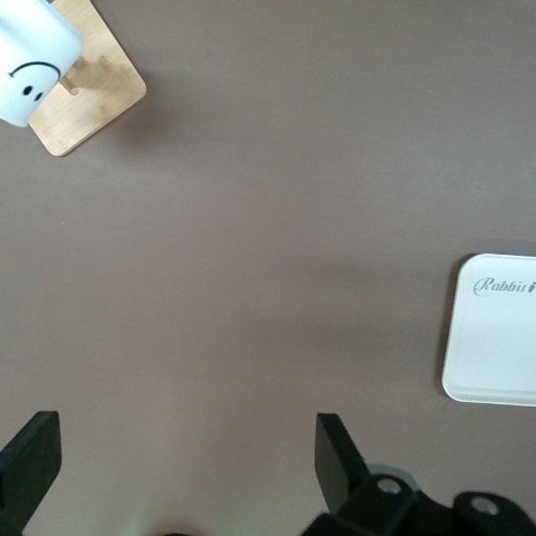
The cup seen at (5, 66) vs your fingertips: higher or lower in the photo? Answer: Higher
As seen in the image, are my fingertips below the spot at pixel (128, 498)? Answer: No
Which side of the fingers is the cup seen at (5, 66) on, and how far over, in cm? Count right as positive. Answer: -13.9
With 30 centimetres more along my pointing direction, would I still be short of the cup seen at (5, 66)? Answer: No
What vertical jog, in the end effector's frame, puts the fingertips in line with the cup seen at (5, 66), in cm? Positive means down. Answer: -19.5
